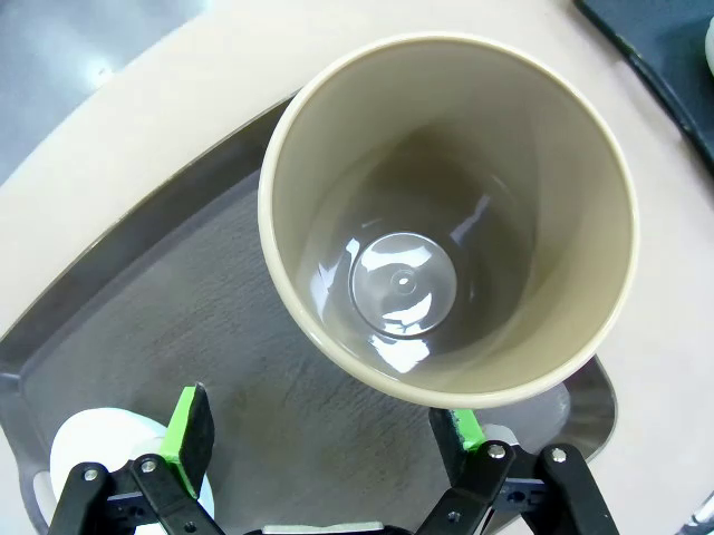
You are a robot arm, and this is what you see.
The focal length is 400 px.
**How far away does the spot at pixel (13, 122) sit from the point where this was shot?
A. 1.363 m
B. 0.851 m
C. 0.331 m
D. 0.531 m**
A

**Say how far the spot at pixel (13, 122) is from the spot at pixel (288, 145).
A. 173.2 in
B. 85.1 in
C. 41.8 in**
B

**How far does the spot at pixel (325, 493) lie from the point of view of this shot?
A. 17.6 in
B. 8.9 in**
B

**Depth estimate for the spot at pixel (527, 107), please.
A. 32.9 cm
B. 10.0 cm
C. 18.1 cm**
B

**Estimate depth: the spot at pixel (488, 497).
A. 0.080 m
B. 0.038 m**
A

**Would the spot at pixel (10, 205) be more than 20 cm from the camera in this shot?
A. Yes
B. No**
A

